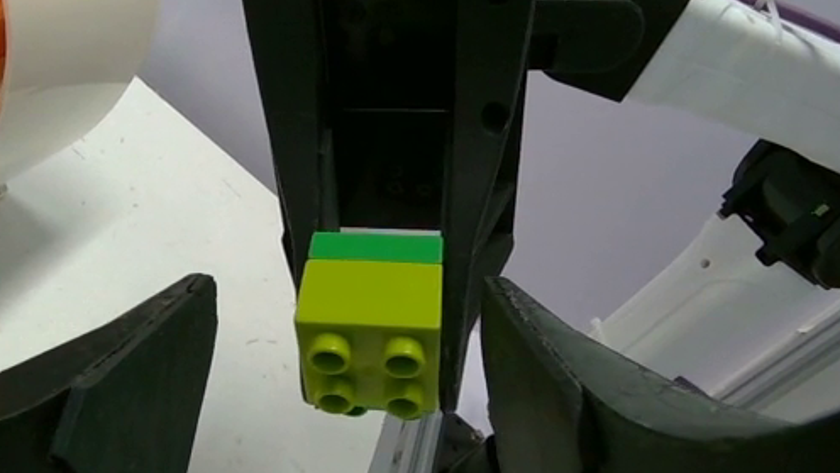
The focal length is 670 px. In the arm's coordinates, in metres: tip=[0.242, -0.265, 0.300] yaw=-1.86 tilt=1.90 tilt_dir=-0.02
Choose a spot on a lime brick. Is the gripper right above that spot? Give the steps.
Lime brick: at (368, 319)
Going straight down, the gripper lands at: (344, 289)
Error right in the image ≈ 0.006 m
Error up in the image ≈ -0.007 m
Image right, in the arm's axes = (cos(yaw), sin(yaw)) = (cos(-1.86), sin(-1.86)) = (-0.285, -0.958)
Image up, in the arm's axes = (-sin(yaw), cos(yaw)) = (0.958, -0.285)
Move = error right × image right + error up × image up = 0.006 × (-0.285, -0.958) + (-0.007) × (0.958, -0.285) = (-0.008, -0.004) m
New position = tip + move = (0.242, -0.265) + (-0.008, -0.004) = (0.234, -0.269) m
Distance to move = √((-0.008)² + (-0.004)²) = 0.009 m
Lined up (within 0.02 m)? 0.009 < 0.02, so yes
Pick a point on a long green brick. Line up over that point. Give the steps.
Long green brick: at (349, 246)
Going straight down, the gripper lands at: (344, 289)
Error right in the image ≈ -0.001 m
Error up in the image ≈ 0.014 m
Image right, in the arm's axes = (cos(yaw), sin(yaw)) = (cos(-1.86), sin(-1.86)) = (-0.285, -0.958)
Image up, in the arm's axes = (-sin(yaw), cos(yaw)) = (0.958, -0.285)
Move = error right × image right + error up × image up = -0.001 × (-0.285, -0.958) + 0.014 × (0.958, -0.285) = (0.014, -0.003) m
New position = tip + move = (0.242, -0.265) + (0.014, -0.003) = (0.256, -0.268) m
Distance to move = √(0.014² + (-0.003)²) = 0.014 m
Lined up before moving (within 0.02 m)? 0.014 < 0.02, so yes
